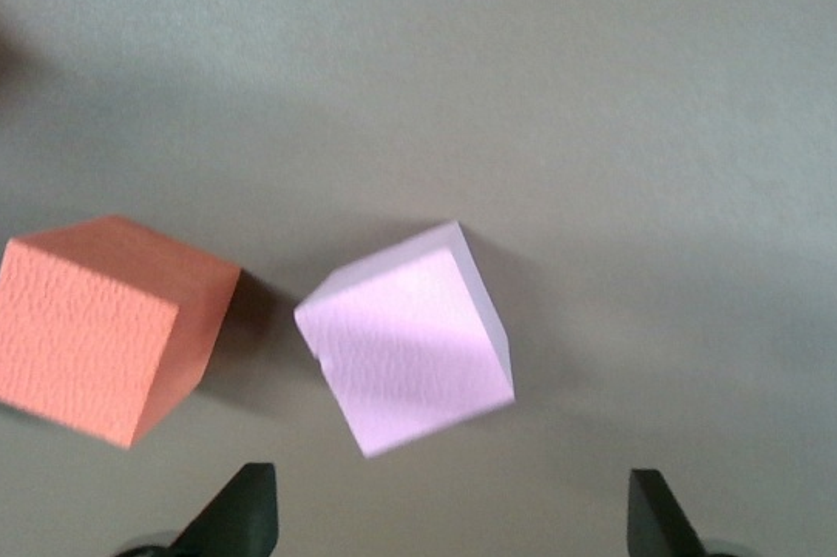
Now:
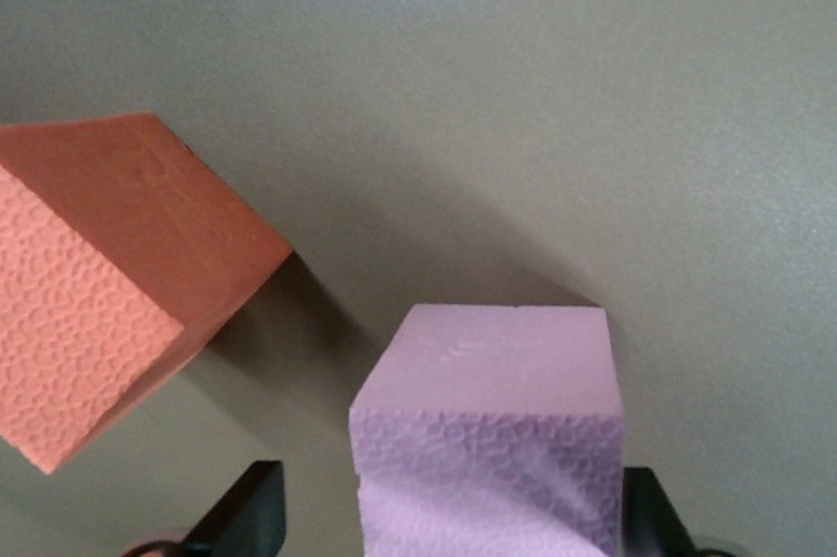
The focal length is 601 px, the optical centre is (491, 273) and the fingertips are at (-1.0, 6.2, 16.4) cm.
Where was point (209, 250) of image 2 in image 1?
[182, 273]
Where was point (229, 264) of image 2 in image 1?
[198, 278]
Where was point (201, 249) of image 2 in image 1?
[176, 272]
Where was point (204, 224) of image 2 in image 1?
[174, 261]
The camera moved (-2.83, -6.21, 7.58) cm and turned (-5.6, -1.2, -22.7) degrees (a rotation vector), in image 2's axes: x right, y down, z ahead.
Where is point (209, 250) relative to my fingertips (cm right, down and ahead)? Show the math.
In image 1: (182, 273)
Lens distortion: small
Corrected for the turn = (182, 273) rotated by (5.6, 1.2, 22.7) degrees = (229, 98)
Shift in y = 98 − 250 = -152 px
Pixels from centre = 98 − 273 = -175 px
Depth = (focal length × move down − pixels from centre × move ahead) / shift = (601 × (-6.21) − (-175) × 7.58) / (-152) = (-3732.21 − (-1326.5)) / (-152) = -2405.71 / (-152) = 15.8 cm
Right of the camera = (x − centre x) × depth / focal length = (209 − 491) × 15.8 / 601 = -7.4 cm
Down from the camera = (y − centre y) × depth / focal length = (250 − 273) × 15.8 / 601 = -0.6 cm
Offset = (right, down, depth) − fingertips = (-7.4, -0.6, 15.8) − (-1.0, 6.2, 16.4) = (-6.4, -6.8, -0.6) cm
Would the fingertips close on that exact spot? no
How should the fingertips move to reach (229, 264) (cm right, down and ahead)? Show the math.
In image 1: (198, 278)
Lens distortion: small
Corrected for the turn = (198, 278) rotated by (5.6, 1.2, 22.7) degrees = (242, 109)
Shift in y = 109 − 264 = -155 px
Pixels from centre = 109 − 273 = -164 px
Depth = (focal length × move down − pixels from centre × move ahead) / shift = (601 × (-6.21) − (-164) × 7.58) / (-155) = (-3732.21 − (-1243.12)) / (-155) = -2489.09 / (-155) = 16.1 cm
Right of the camera = (x − centre x) × depth / focal length = (229 − 491) × 16.1 / 601 = -7.0 cm
Down from the camera = (y − centre y) × depth / focal length = (264 − 273) × 16.1 / 601 = -0.2 cm
Offset = (right, down, depth) − fingertips = (-7.0, -0.2, 16.1) − (-1.0, 6.2, 16.4) = (-6.0, -6.4, -0.3) cm
Would the fingertips close on that exact spot? no
